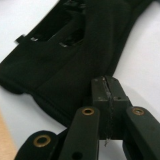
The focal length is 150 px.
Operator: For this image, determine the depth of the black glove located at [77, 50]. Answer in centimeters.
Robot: About 12.9 cm.
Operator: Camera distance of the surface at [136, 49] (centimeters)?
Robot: About 13.2 cm.
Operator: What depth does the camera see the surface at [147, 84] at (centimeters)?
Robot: About 11.4 cm.
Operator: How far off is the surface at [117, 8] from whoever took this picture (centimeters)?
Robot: About 14.8 cm.
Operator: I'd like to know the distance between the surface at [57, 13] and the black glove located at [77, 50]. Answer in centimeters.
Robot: About 7.0 cm.
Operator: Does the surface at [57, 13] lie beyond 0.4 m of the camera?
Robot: No.
